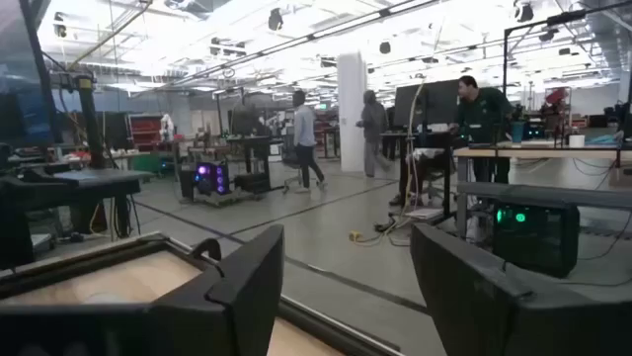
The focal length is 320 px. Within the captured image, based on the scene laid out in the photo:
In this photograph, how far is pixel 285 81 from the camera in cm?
586.5

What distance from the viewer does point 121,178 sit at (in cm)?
106.0

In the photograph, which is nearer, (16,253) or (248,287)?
(248,287)

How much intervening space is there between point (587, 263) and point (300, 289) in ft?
6.90

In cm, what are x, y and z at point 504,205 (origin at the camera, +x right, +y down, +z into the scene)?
(140.5, 18.9, 239.4)

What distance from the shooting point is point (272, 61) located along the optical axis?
19.016 ft

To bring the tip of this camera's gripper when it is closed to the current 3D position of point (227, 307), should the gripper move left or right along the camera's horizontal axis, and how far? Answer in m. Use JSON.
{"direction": "left", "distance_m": 0.027}

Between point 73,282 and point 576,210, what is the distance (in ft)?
8.89

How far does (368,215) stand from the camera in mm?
3850

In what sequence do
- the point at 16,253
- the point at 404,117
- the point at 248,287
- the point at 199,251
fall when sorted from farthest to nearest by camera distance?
the point at 404,117 > the point at 16,253 > the point at 199,251 > the point at 248,287

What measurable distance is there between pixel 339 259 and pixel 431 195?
147.3 centimetres

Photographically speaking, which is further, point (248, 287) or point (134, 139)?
point (134, 139)

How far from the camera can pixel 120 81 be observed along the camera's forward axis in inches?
212.23

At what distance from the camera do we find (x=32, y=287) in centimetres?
60.4

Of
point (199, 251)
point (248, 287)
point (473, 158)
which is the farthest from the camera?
point (473, 158)

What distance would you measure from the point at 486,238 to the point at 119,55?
5.87 meters

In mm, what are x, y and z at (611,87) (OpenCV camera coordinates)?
(3587, -1125, 3868)

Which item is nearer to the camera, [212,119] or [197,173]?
[197,173]

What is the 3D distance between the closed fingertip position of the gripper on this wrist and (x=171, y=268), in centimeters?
65.2

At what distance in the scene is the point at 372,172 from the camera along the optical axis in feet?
18.95

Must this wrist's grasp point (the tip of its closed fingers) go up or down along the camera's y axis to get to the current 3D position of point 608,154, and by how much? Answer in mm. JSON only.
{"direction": "up", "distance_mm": 182}

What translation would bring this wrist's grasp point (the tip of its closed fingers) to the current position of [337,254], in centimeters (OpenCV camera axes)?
(16.5, 62.9, 268.5)

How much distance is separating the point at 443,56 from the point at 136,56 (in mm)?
5097

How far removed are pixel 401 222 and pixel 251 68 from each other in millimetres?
4081

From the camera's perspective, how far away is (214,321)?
0.05 meters

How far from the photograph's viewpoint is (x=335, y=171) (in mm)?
6186

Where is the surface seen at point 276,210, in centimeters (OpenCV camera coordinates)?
(-54.2, 39.7, 425.2)
